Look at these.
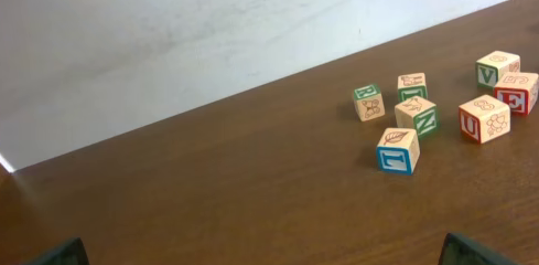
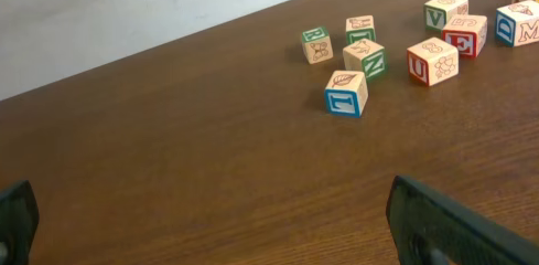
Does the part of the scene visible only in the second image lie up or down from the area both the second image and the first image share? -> down
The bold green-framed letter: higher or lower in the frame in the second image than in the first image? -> higher
